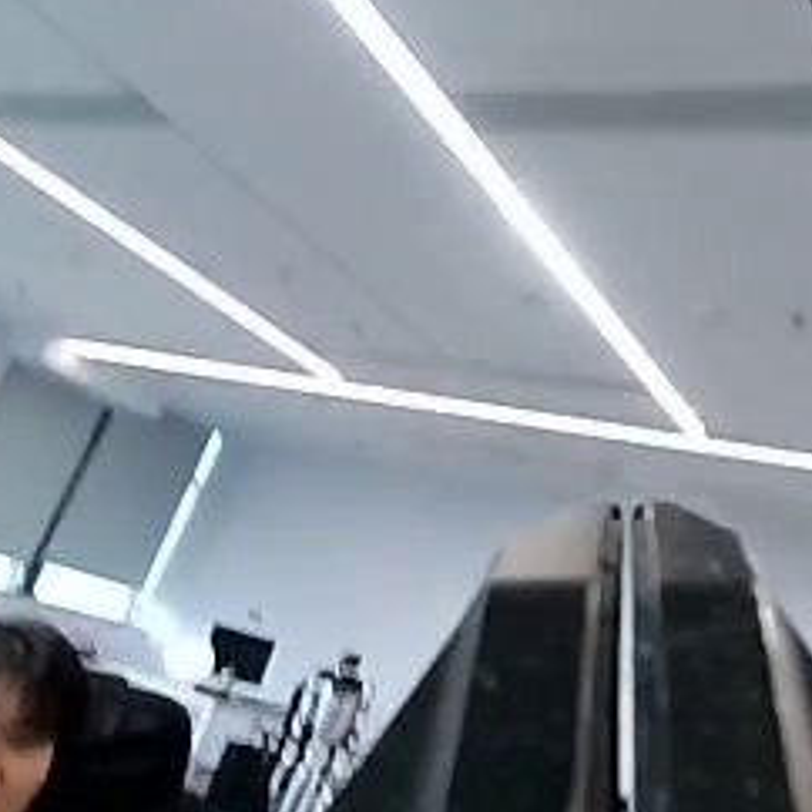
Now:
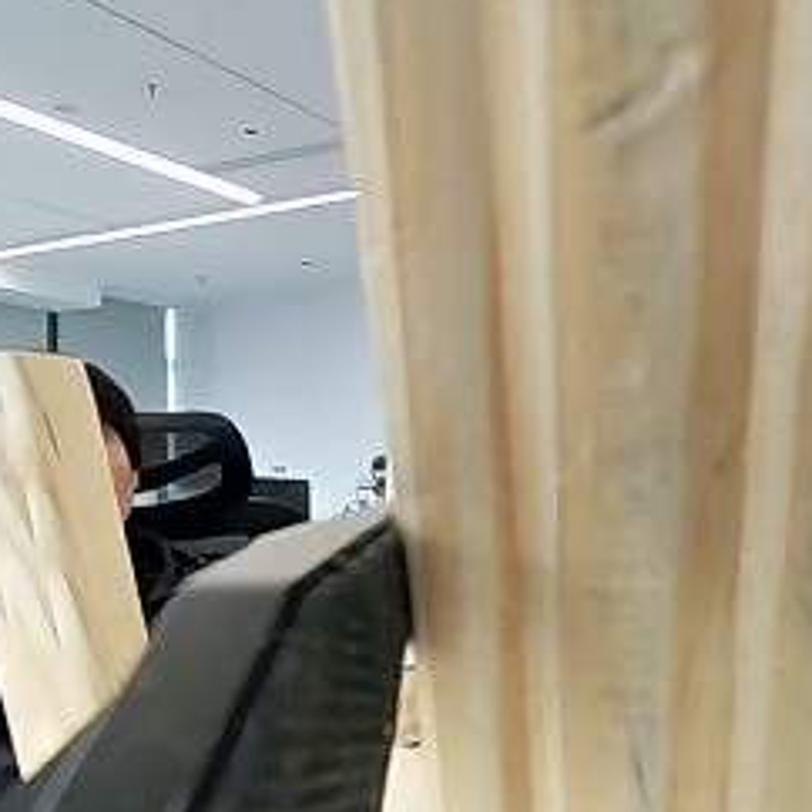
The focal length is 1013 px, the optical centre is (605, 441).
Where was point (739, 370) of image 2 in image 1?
out of view
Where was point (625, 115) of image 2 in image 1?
out of view
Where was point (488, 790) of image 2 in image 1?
out of view
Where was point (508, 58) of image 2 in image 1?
out of view
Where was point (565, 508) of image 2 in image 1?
out of view
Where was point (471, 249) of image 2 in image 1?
out of view
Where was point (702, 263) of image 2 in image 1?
out of view
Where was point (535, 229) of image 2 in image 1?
out of view
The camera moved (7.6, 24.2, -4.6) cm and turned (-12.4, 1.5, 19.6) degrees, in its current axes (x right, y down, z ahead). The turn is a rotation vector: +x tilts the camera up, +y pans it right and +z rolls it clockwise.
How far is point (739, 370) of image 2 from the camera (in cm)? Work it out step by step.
Same point in image 1: out of view, so can't triangulate
Depth ≈ 8.1 cm
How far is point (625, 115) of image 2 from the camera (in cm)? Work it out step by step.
Same point in image 1: out of view, so can't triangulate
Depth ≈ 7.4 cm
